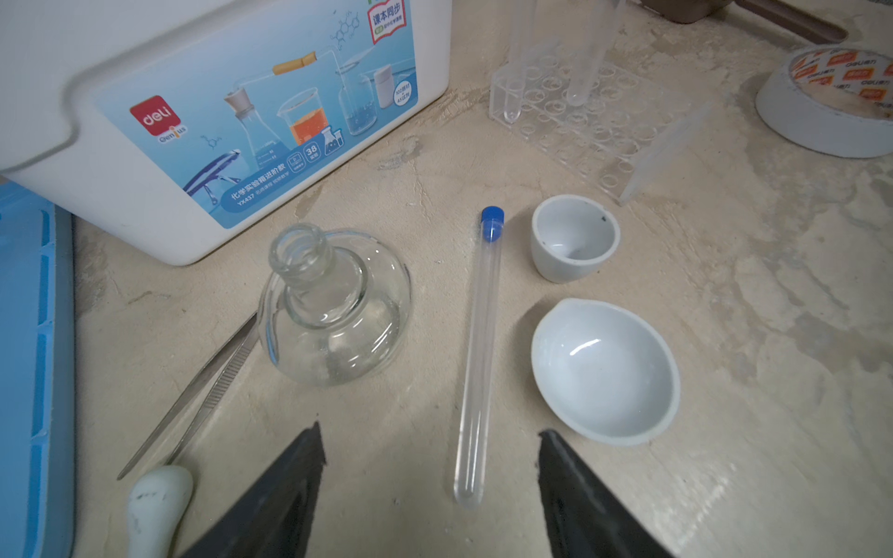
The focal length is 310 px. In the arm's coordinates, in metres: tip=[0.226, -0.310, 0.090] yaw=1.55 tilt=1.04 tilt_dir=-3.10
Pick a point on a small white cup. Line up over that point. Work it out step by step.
Small white cup: pixel (575, 231)
Where the gripper would land: (442, 463)
Gap right in the image: about 0.087 m
Gap up in the image: about 0.113 m
Image right, in the arm's axes = (cos(yaw), sin(yaw)) = (cos(1.55), sin(1.55)) = (0.021, 1.000)
Image up, in the arm's axes = (-sin(yaw), cos(yaw)) = (-1.000, 0.021)
Move = gap right * image right + gap up * image up = 0.087 * (0.021, 1.000) + 0.113 * (-1.000, 0.021) = (-0.111, 0.089) m
Goal = tip + move = (0.226, -0.310) + (-0.111, 0.089) = (0.115, -0.221) m
Distance to move = sqrt((-0.111)^2 + 0.089^2) = 0.142 m
Lined up to begin with (within 0.02 m)? 0.142 >= 0.02, so no
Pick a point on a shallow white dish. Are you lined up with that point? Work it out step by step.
Shallow white dish: pixel (606, 373)
Where the gripper would land: (442, 463)
Gap right in the image: about 0.086 m
Gap up in the image: about 0.036 m
Image right, in the arm's axes = (cos(yaw), sin(yaw)) = (cos(1.55), sin(1.55)) = (0.021, 1.000)
Image up, in the arm's axes = (-sin(yaw), cos(yaw)) = (-1.000, 0.021)
Move = gap right * image right + gap up * image up = 0.086 * (0.021, 1.000) + 0.036 * (-1.000, 0.021) = (-0.034, 0.087) m
Goal = tip + move = (0.226, -0.310) + (-0.034, 0.087) = (0.192, -0.223) m
Distance to move = sqrt((-0.034)^2 + 0.087^2) = 0.093 m
Lined up (within 0.02 m)? 0.093 >= 0.02, so no
